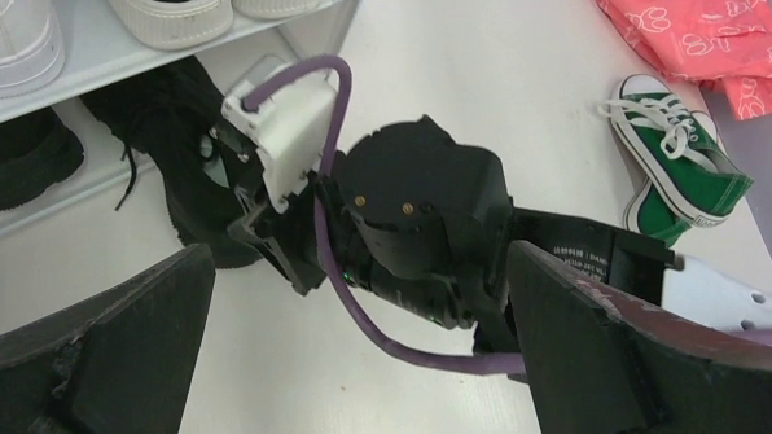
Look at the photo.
### To protect a centred gripper from the white sneaker at (1,34), on which side should a bumper pad go, left or right?
left

### To tow the white sneaker at (1,34) toward the nearer side edge of the picture, do you pull it right?
no

### In a vertically flipped version of this photo, is the black sneaker at (1,166) on the left or right?
left

### If each object's y is its pixel distance from the top edge of the image, which is farther from zero, the white sneaker at (1,34) or the black sneaker at (1,166)?
the black sneaker

